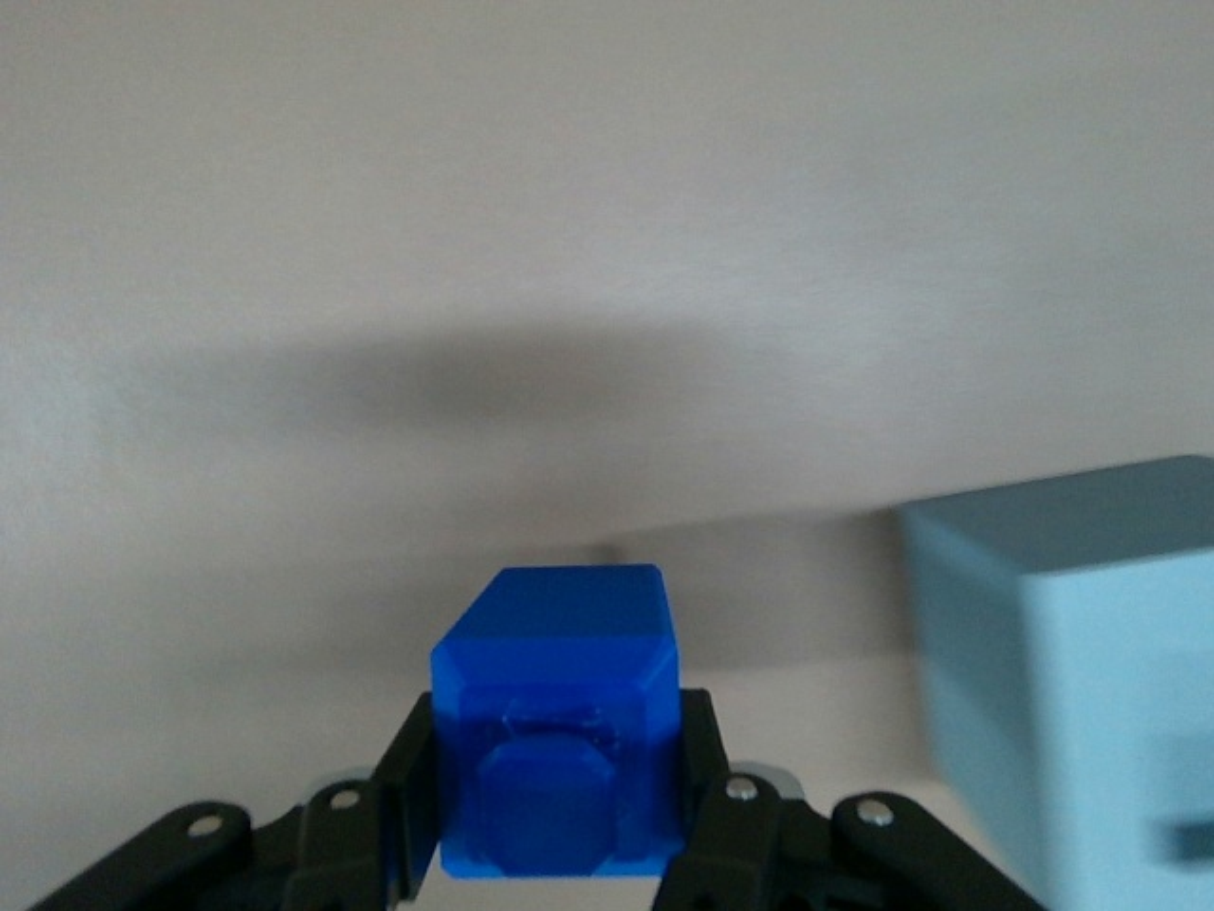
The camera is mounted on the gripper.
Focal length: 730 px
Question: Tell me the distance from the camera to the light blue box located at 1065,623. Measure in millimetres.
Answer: About 158 millimetres.

